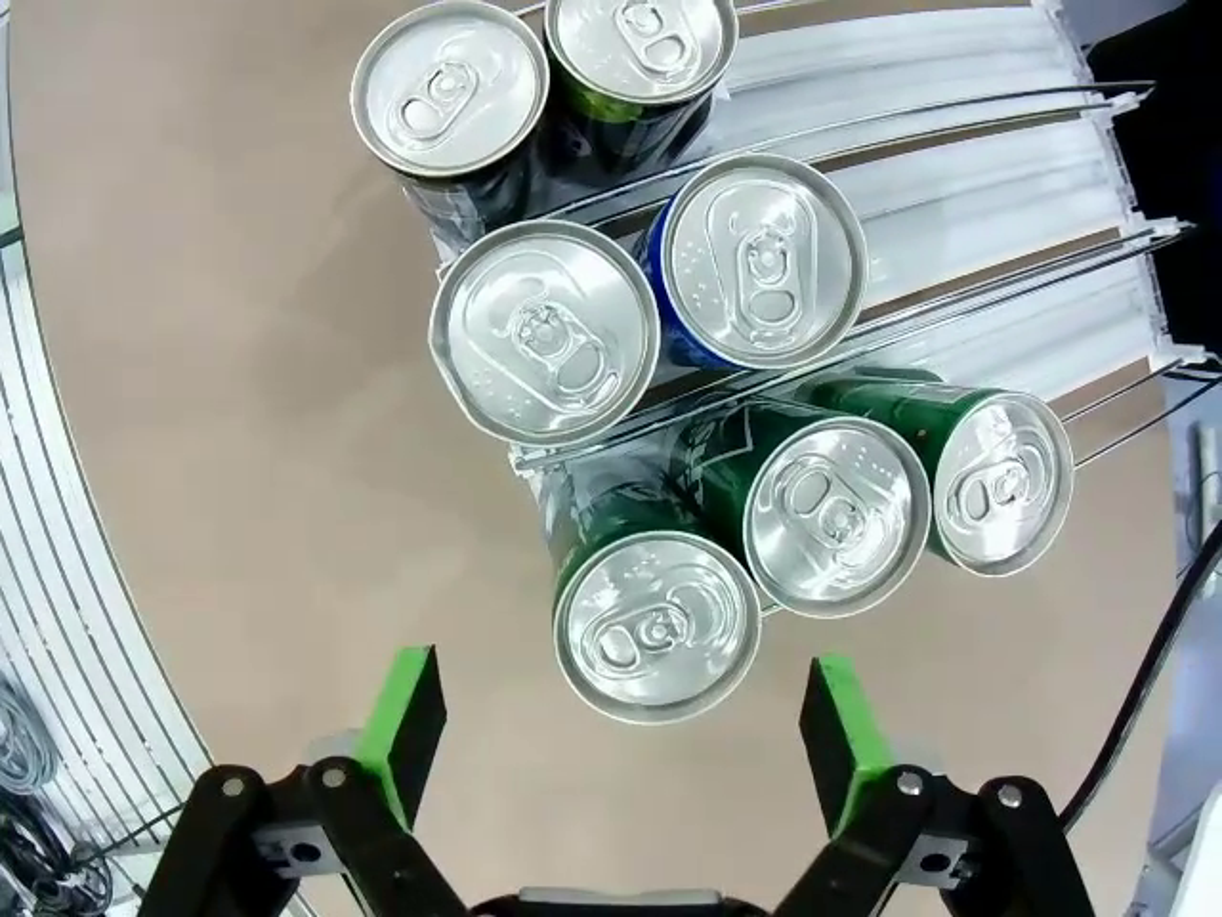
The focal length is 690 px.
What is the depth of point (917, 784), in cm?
9.1
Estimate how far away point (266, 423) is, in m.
0.284
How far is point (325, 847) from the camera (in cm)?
8.8
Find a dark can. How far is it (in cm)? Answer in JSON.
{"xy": [638, 65], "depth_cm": 15.6}
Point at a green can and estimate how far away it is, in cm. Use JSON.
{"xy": [655, 621], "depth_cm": 16.4}
